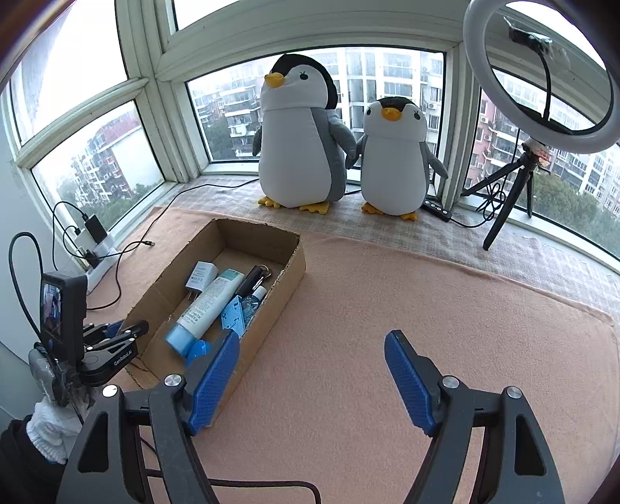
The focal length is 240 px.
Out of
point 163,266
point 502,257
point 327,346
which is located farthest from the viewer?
point 163,266

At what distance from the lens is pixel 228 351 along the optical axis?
0.095 m

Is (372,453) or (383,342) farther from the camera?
(383,342)

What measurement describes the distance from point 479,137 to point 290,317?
471 mm

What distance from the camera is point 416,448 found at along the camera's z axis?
17.9 cm

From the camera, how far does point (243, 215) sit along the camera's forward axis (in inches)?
18.67

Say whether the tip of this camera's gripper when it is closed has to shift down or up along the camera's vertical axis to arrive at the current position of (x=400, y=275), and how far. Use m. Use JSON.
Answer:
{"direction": "up", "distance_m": 0.028}

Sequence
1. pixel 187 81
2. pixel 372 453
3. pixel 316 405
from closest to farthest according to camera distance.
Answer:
pixel 372 453, pixel 316 405, pixel 187 81

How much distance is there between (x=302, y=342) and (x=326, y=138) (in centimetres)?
32.7

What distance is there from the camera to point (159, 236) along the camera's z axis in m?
0.471

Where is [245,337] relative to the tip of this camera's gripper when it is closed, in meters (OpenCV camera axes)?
(-0.067, 0.032, 0.099)

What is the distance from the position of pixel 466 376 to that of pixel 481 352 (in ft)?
0.130

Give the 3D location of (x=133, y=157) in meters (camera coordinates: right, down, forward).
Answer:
(-0.512, -0.321, 0.493)

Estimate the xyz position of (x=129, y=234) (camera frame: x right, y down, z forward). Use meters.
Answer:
(-0.489, -0.094, 0.503)

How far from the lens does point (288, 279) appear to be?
0.291m

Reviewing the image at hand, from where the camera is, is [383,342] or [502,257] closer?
[383,342]

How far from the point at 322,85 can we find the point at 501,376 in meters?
0.500

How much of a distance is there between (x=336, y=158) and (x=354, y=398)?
379 millimetres

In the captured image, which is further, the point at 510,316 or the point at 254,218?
the point at 254,218

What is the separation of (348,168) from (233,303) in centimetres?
30.5

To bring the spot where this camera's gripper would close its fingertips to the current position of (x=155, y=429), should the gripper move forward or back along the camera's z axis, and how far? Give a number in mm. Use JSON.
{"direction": "back", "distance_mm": 83}

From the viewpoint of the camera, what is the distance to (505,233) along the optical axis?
0.362 meters

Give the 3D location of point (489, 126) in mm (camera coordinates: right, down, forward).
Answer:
(338, -270, 296)

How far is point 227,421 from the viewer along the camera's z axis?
219mm

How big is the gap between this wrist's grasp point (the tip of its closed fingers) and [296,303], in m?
0.190

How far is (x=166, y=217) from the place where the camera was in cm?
52.1

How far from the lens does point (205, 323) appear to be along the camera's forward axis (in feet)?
0.903
